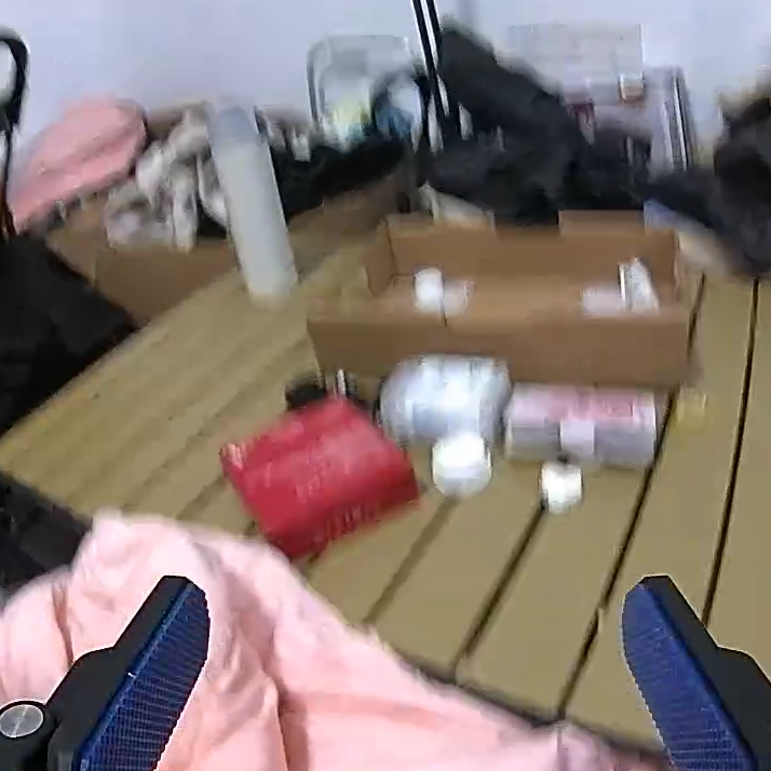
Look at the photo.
From the viewpoint of this photo, the red carton is 43.0 centimeters away.
In camera coordinates, the cardboard box near (526, 320) has a depth of 49.8 centimeters.
In reality, the red carton is 10.4 centimeters wide.
Relative to the camera, the pink garment near (316, 768) sits at a depth of 27.1 centimeters.
